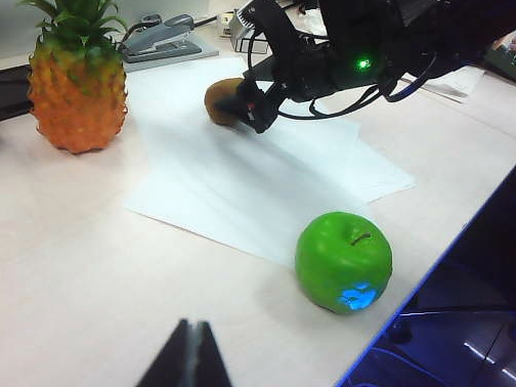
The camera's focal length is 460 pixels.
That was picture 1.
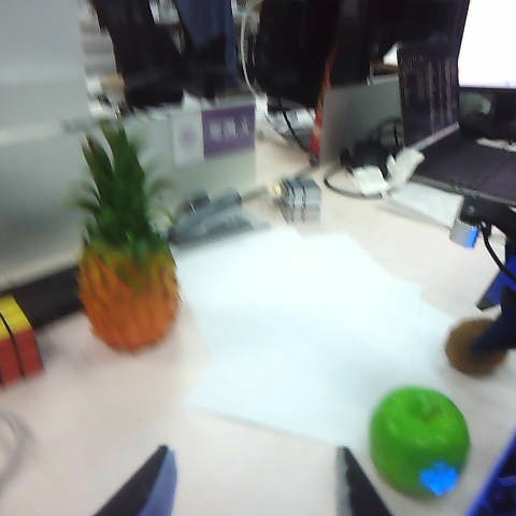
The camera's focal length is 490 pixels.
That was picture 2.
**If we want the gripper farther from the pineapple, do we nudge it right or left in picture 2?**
right

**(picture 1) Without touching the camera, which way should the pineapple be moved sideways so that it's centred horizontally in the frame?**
right

